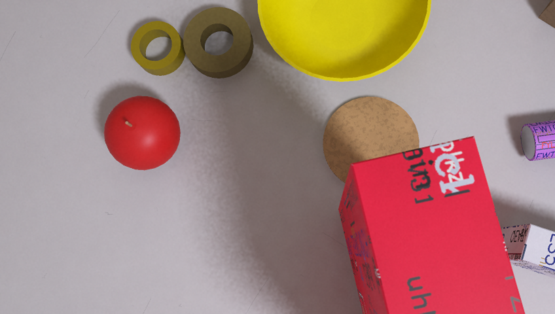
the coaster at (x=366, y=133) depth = 511 mm
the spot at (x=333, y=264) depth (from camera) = 497 mm
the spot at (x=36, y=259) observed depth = 523 mm
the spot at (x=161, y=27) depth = 531 mm
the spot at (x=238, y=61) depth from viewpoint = 518 mm
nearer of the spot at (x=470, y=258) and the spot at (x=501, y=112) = The spot at (x=470, y=258)
